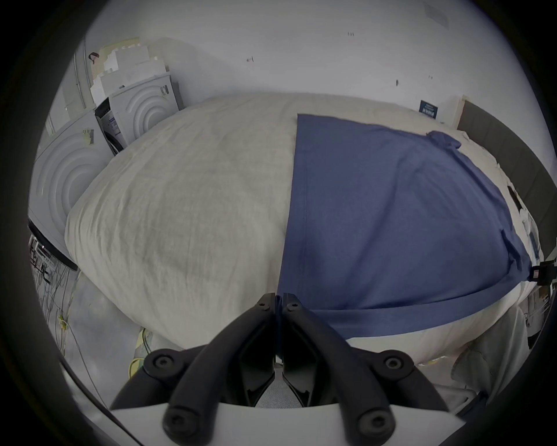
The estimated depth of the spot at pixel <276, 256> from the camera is 15.7 cm.
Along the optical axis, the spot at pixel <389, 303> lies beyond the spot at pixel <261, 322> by 4.4 cm.
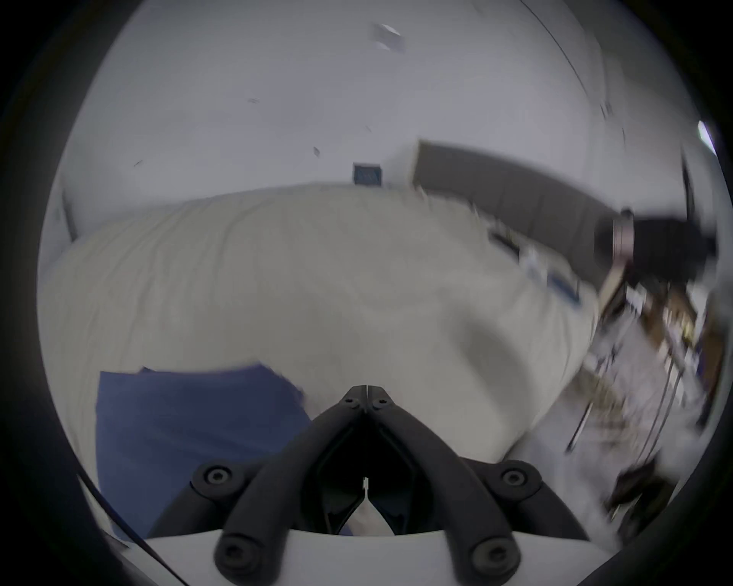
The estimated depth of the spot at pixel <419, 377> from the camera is 24.1 cm.
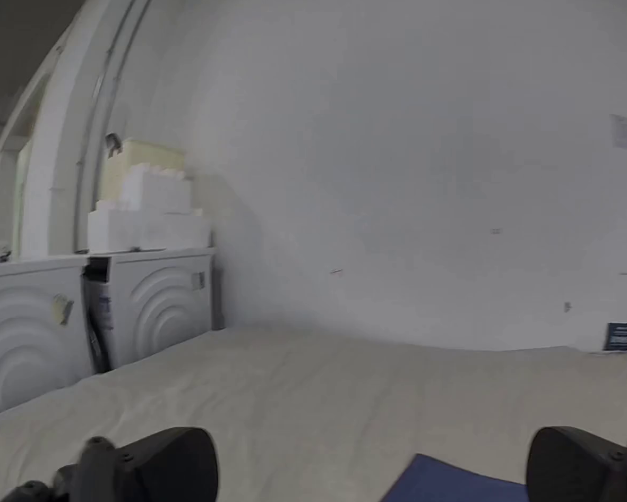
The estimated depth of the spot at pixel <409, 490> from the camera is 33.6 cm.
